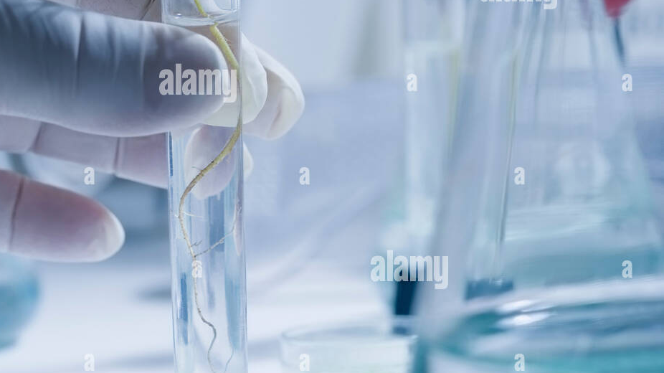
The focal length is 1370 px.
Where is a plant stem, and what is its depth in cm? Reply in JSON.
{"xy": [232, 137], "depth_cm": 35.1}
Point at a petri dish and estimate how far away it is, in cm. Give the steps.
Location: (348, 358)
Edge pixels: (282, 366), (412, 351)
Size in the image = √((412 - 282)² + (366 - 351)²) = 131 px
Physical size ≈ 3.8 cm
Distance = focal length × physical size / size in the image = 1370 × 3.8 / 131 = 39.7 cm
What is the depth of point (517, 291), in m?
0.389
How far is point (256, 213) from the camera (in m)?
0.563
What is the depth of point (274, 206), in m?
0.567
